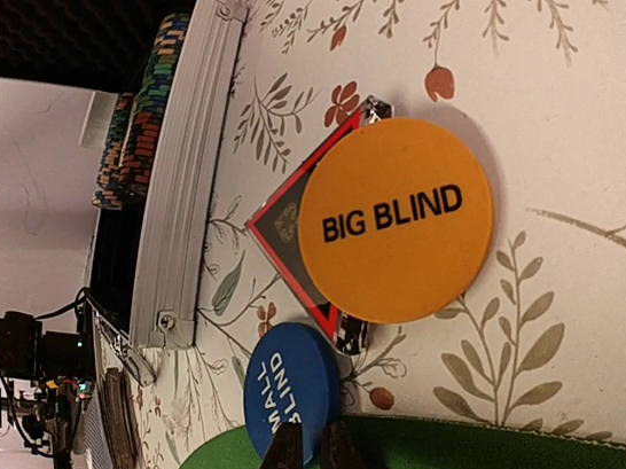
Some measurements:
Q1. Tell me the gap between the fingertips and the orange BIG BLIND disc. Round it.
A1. 0.06 m.

